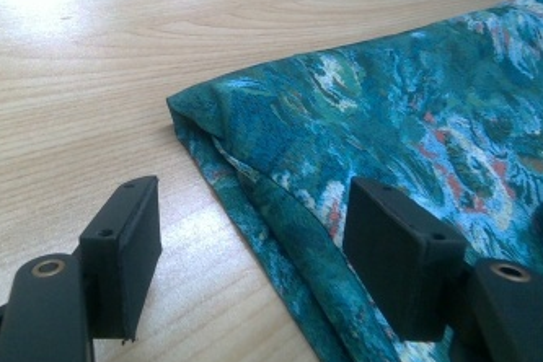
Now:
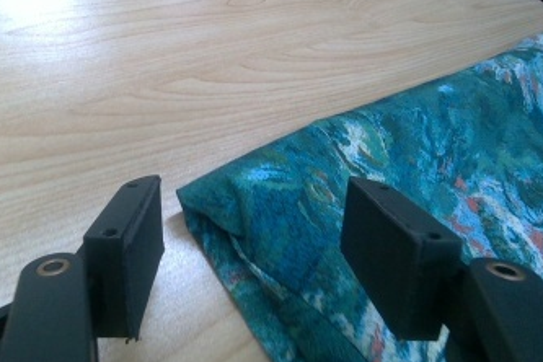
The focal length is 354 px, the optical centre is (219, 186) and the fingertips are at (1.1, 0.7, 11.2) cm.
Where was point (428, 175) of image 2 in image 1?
[398, 107]
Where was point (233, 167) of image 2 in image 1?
[216, 79]
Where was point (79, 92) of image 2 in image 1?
[83, 27]
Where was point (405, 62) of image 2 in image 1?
[386, 19]
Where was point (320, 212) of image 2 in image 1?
[291, 115]
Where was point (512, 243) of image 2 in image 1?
[474, 169]
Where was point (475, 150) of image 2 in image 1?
[445, 91]
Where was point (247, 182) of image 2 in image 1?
[227, 87]
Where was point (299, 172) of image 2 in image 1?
[274, 86]
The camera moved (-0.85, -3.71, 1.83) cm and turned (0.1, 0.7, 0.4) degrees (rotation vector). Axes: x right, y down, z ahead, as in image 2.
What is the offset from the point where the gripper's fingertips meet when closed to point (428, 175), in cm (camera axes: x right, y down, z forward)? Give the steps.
In image 1: (398, 107)
Lens distortion: small
Corrected for the turn = (398, 107) rotated by (-0.1, -0.7, -0.4) degrees = (392, 107)
Disparity in y = 107 - 175 = -68 px
Pixels from centre = 107 - 186 = -79 px
Depth = (focal length · move down - pixels from centre · move ahead) / disparity = (354 · (-3.71) - (-79) · 1.83) / (-68) = (-1313.34 - (-144.57)) / (-68) = -1168.77 / (-68) = 17.2 cm
Right of the camera = (x - centre x) · depth / focal length = (428 - 219) · 17.2 / 354 = 10.2 cm
Down from the camera = (y - centre y) · depth / focal length = (175 - 186) · 17.2 / 354 = -0.5 cm
From the fingertips = (right, down, depth) - fingertips = (10.2, -0.5, 17.2) - (1.1, 0.7, 11.2) = (9.1, -1.2, 6.0) cm
Is that point where the fingertips would close? no
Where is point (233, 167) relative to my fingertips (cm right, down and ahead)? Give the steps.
In image 1: (216, 79)
Lens distortion: small
Corrected for the turn = (216, 79) rotated by (-0.1, -0.7, -0.4) degrees = (211, 80)
Disparity in y = 80 - 167 = -87 px
Pixels from centre = 80 - 186 = -106 px
Depth = (focal length · move down - pixels from centre · move ahead) / disparity = (354 · (-3.71) - (-106) · 1.83) / (-87) = (-1313.34 - (-193.98)) / (-87) = -1119.36 / (-87) = 12.9 cm
Right of the camera = (x - centre x) · depth / focal length = (233 - 219) · 12.9 / 354 = 0.5 cm
Down from the camera = (y - centre y) · depth / focal length = (167 - 186) · 12.9 / 354 = -0.7 cm
From the fingertips = (right, down, depth) - fingertips = (0.5, -0.7, 12.9) - (1.1, 0.7, 11.2) = (-0.6, -1.4, 1.7) cm
Is that point where the fingertips would close? no
